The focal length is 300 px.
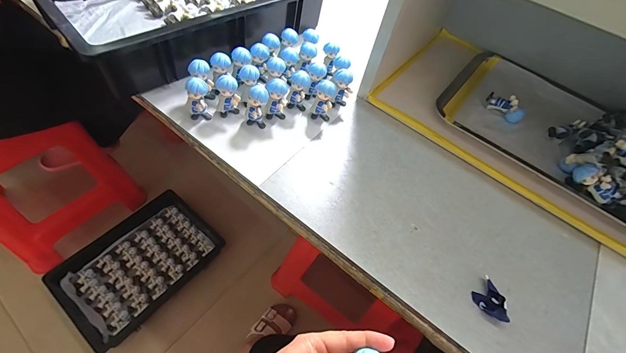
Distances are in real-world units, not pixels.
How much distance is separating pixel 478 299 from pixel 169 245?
3.259 ft

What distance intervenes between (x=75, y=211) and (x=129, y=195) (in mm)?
164

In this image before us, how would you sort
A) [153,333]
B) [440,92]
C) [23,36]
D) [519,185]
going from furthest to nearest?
[153,333], [23,36], [440,92], [519,185]

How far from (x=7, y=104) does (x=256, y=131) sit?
82.3 cm

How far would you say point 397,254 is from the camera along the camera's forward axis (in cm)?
36.6

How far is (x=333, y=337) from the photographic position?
27.1 centimetres

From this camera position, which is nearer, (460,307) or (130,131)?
(460,307)

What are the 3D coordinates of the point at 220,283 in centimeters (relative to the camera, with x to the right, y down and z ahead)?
(-31.7, 36.8, 103.7)

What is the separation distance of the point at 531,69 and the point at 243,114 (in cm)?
55.7

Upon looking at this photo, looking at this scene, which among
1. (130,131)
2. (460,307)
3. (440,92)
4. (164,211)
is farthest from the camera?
(130,131)

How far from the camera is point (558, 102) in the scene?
1.789ft

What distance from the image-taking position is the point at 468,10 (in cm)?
61.7

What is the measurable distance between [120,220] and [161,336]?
1.379ft

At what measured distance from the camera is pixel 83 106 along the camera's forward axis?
89.4 cm

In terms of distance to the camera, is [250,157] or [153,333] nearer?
[250,157]

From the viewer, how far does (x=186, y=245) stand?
106.3 centimetres

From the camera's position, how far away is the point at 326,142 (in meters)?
0.457

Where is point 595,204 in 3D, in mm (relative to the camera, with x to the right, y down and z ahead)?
(388, 39, 425)

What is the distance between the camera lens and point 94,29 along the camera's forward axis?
1.666 ft

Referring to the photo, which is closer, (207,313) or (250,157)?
(250,157)

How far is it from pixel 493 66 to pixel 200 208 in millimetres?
1112

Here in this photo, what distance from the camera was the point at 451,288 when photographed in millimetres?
352

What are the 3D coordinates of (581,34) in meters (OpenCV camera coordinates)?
(0.462, -0.244, 0.530)
